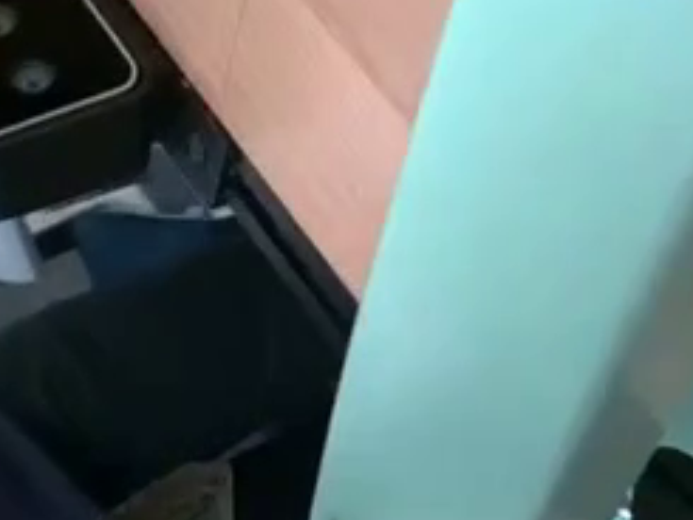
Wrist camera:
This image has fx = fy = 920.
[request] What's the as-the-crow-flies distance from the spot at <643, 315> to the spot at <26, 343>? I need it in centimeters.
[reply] 73.7 centimeters
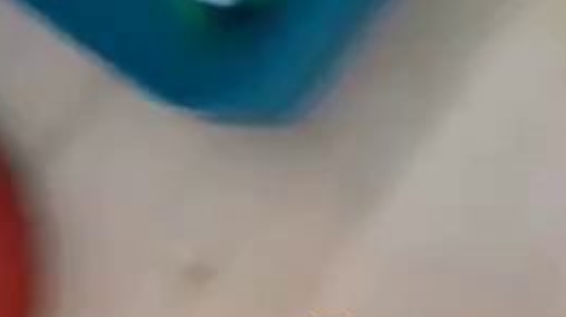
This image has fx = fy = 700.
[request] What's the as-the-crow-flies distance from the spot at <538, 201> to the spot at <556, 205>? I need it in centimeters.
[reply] 0.5 centimeters
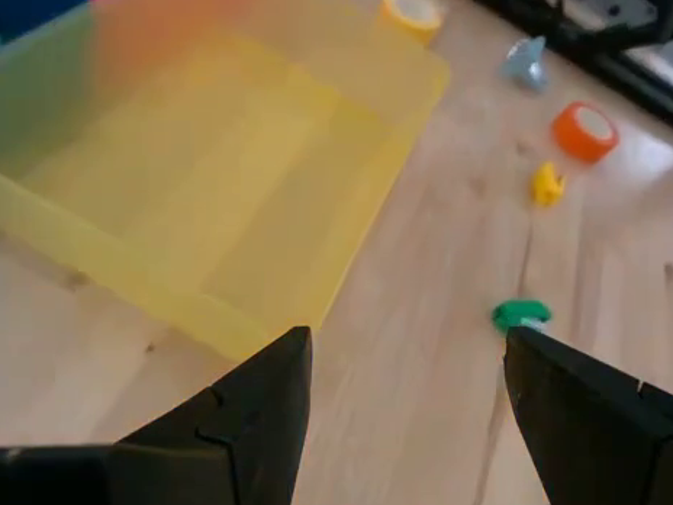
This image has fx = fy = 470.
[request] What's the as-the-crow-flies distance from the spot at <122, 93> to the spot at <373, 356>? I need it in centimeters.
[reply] 22.8 centimeters
